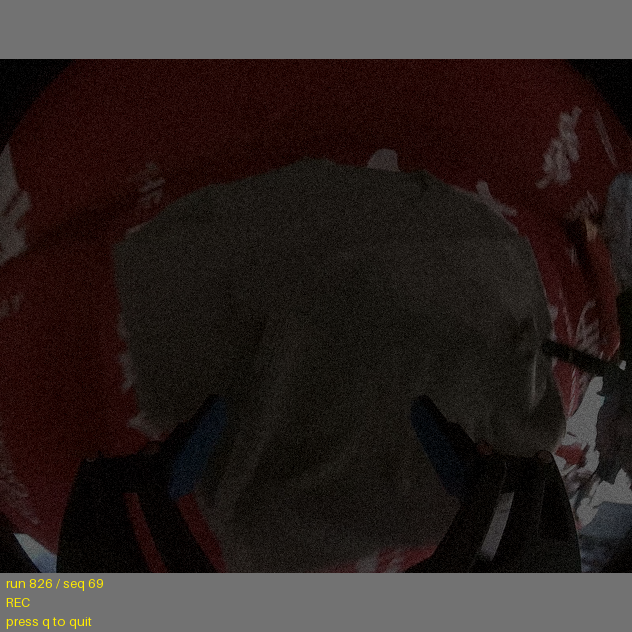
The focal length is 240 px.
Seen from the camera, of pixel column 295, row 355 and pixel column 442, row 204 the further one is pixel column 442, row 204.
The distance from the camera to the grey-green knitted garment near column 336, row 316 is 170 millimetres.
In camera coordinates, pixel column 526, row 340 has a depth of 210 millimetres.
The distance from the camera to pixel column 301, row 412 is 151 millimetres.
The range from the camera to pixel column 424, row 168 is 238 millimetres.
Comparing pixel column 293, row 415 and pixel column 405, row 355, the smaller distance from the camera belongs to pixel column 293, row 415.
